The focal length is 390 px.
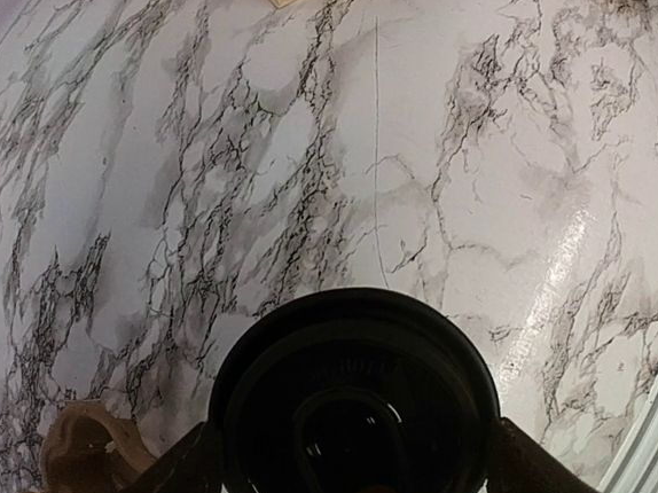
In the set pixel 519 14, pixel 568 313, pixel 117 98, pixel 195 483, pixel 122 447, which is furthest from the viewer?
pixel 117 98

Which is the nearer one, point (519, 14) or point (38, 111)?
point (519, 14)

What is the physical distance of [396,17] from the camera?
0.783ft

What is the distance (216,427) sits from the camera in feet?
0.328

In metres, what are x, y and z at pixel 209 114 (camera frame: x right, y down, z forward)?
(-0.082, -0.089, 0.245)

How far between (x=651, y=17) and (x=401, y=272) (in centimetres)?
32.6

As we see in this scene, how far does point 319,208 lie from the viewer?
0.228m

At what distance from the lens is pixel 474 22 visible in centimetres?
23.2

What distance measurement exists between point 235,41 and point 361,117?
0.114 metres

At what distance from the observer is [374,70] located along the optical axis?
235mm

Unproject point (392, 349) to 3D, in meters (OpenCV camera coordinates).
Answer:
(0.016, 0.026, 0.094)

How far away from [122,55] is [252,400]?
30.0 cm

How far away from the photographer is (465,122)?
224 millimetres

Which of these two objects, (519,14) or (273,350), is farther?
(519,14)

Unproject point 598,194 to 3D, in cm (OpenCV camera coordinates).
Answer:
(17.5, -3.4, 20.7)

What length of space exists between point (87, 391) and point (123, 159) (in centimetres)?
17.0

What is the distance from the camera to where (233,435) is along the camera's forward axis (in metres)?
0.097

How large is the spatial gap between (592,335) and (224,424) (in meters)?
0.217

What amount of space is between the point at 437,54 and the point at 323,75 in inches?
3.07

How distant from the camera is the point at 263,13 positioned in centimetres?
25.2

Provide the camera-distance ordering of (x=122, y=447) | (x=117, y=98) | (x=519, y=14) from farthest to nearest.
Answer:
(x=117, y=98)
(x=519, y=14)
(x=122, y=447)

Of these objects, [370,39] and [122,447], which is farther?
[370,39]

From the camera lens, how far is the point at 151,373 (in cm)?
22.8
